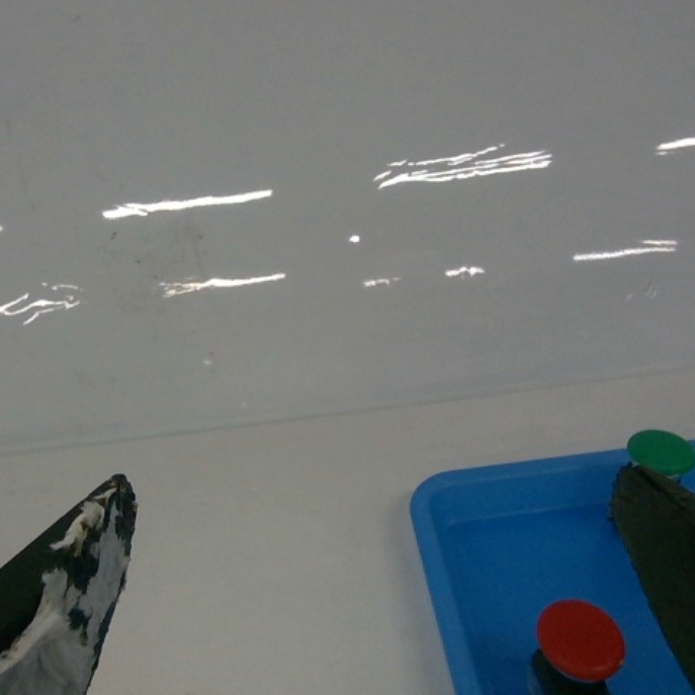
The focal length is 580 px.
Left or right: which direction should I push the green button seen at (656, 449) to widen its gap from the photo's centre line?
a: right
b: left
a
If the tray seen at (519, 536) must end up exactly halfway across the photo, which way does it travel, left or right?
a: right
b: left
b
